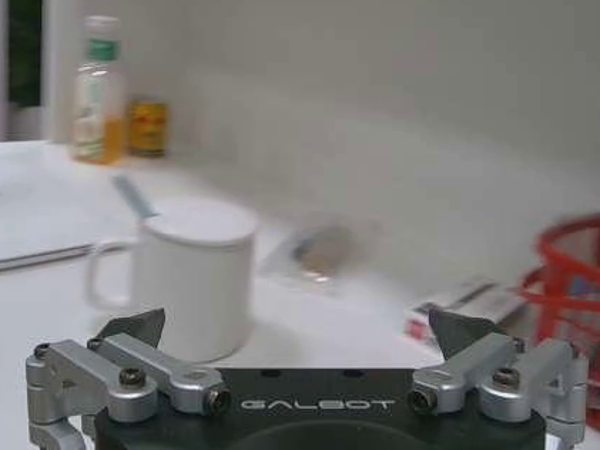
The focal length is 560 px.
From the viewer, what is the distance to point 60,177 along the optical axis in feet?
2.32

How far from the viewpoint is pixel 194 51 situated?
945 millimetres

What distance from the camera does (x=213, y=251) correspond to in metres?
0.37

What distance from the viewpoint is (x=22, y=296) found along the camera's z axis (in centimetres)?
43.8

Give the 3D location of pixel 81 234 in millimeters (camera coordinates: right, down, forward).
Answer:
(-215, 9, 540)

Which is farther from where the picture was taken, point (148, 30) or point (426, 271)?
point (148, 30)

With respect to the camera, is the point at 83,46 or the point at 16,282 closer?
the point at 16,282

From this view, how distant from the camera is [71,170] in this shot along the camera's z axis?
2.448 ft

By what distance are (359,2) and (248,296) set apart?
1.446 ft

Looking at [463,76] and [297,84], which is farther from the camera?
[297,84]

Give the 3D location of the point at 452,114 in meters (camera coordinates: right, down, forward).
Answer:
(0.168, -0.123, 0.621)

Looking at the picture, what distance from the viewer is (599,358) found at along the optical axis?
15.26 inches

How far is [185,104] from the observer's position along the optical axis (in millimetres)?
983

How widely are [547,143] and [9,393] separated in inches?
19.97

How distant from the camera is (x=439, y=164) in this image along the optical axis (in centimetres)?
64.1

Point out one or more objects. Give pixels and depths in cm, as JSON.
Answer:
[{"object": "mug", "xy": [190, 281], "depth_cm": 37.4}]

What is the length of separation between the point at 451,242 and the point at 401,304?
14.9cm

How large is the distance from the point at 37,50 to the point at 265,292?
6.407 ft
